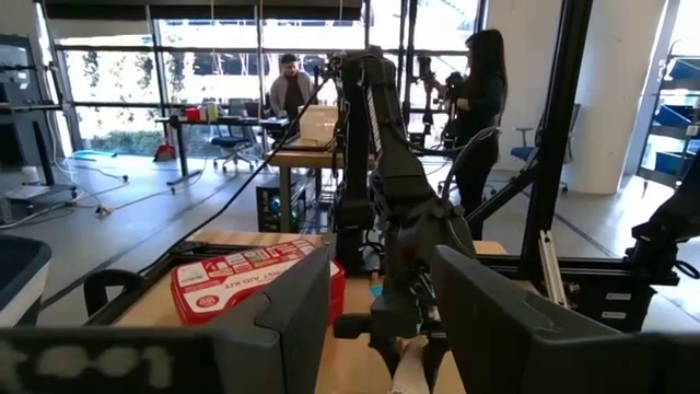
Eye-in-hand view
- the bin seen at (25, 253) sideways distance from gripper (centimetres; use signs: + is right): -25.7
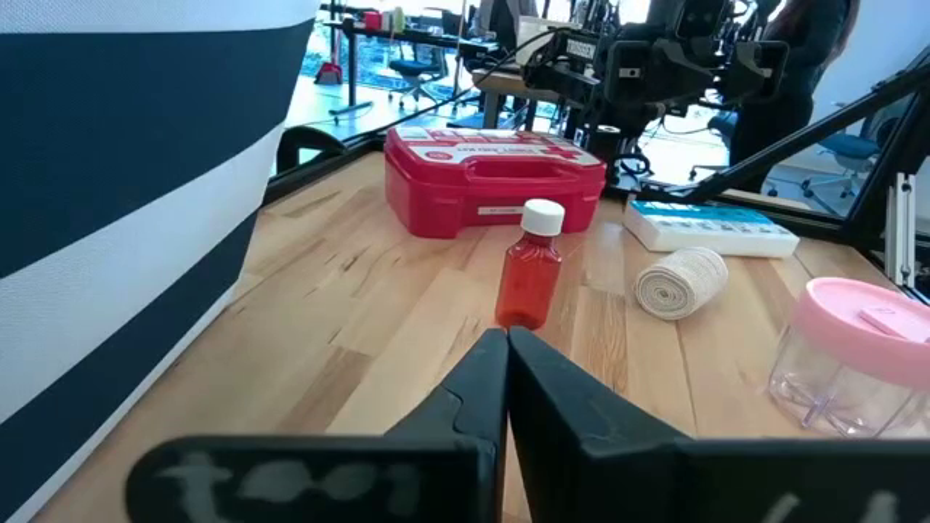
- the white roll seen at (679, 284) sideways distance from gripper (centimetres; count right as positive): 17.8
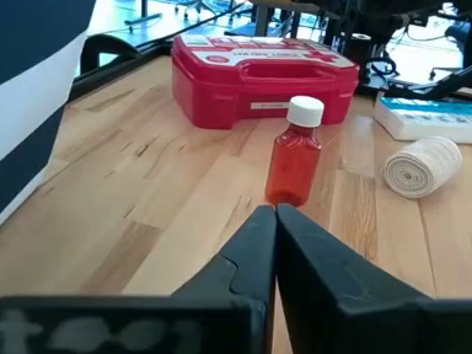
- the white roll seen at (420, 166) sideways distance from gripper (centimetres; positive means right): 17.7
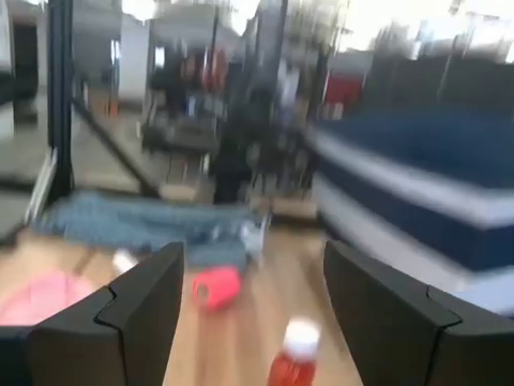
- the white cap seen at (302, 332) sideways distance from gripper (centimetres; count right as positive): 5.8
